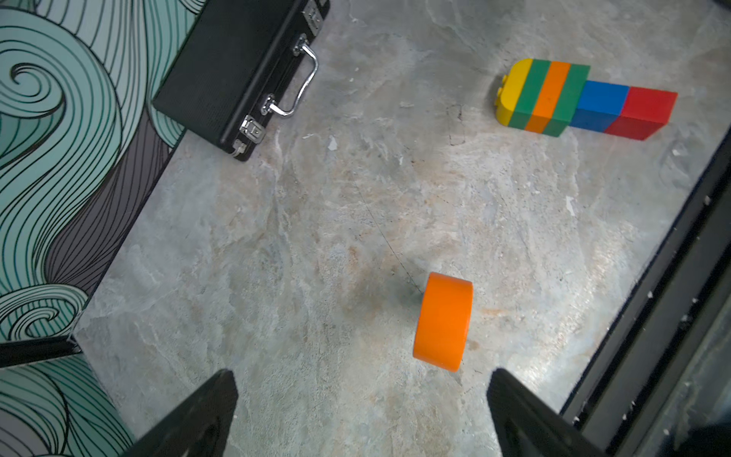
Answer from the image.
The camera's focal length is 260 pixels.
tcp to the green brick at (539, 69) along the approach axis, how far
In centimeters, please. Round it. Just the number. 28
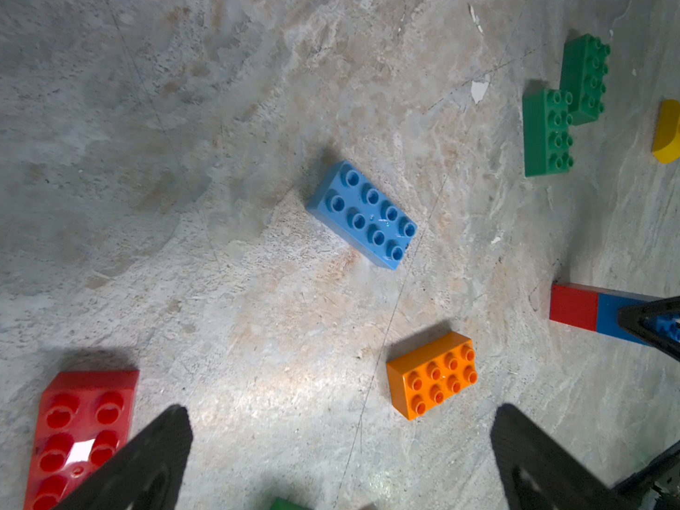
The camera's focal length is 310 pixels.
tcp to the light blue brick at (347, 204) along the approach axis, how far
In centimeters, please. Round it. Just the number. 10
